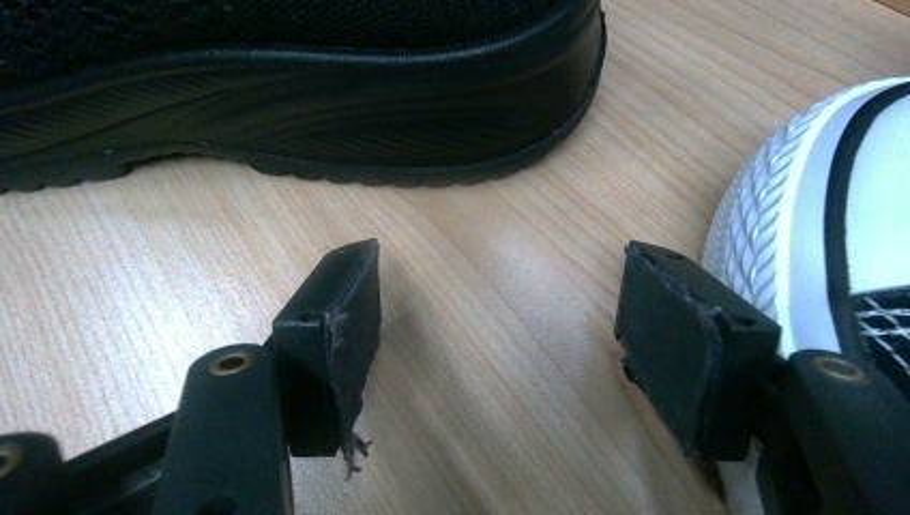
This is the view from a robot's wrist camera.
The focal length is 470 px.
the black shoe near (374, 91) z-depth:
10.6 centimeters
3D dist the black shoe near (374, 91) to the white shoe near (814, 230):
9.0 centimeters
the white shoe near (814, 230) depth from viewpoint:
7.9 centimeters
